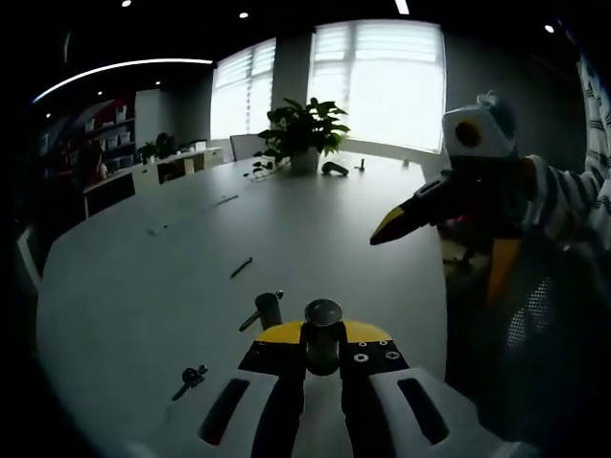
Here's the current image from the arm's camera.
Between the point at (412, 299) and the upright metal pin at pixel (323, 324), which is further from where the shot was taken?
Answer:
point at (412, 299)
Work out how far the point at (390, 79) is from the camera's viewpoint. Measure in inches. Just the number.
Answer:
69.1
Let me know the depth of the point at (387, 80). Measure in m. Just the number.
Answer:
1.782
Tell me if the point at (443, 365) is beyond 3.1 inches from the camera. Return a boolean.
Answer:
True
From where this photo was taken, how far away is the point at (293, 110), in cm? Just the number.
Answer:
79.0
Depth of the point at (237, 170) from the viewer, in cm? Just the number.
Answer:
100.6
